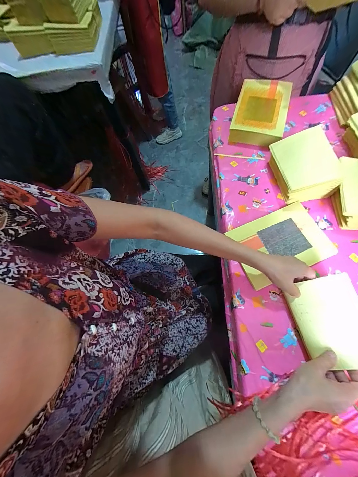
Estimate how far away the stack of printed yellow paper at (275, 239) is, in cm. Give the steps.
Edge pixels: (241, 266), (321, 229)
Real span ≈ 22.6 cm
Span in pixels = √((321 − 241)² + (266 − 229)²) = 88 px
Focal length ≈ 170 px
Depth = focal length × real span ÷ span in pixels = 170 × 22.6 ÷ 88 = 43.7 cm
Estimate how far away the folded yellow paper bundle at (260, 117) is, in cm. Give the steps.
Edge pixels: (266, 79), (253, 145)
Real span ≈ 21.8 cm
Span in pixels = √((266 − 253)² + (145 − 79)²) = 67 px
Depth = focal length × real span ÷ span in pixels = 170 × 21.8 ÷ 67 = 55.3 cm
